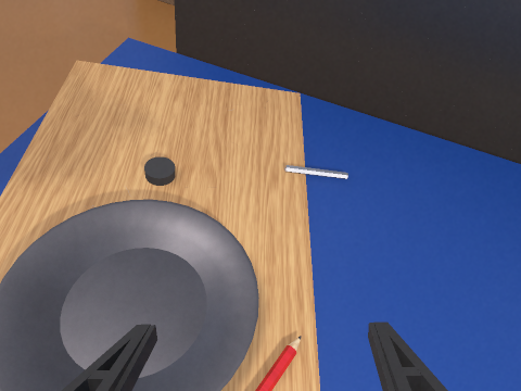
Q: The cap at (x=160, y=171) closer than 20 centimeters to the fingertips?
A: no
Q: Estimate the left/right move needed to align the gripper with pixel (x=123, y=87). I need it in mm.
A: 194 millimeters to the left
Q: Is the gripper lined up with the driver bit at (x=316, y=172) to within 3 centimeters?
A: no
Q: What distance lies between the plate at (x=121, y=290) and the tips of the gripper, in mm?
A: 235 millimeters
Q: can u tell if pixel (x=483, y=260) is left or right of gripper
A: right
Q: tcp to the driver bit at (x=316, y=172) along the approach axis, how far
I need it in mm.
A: 320 millimeters
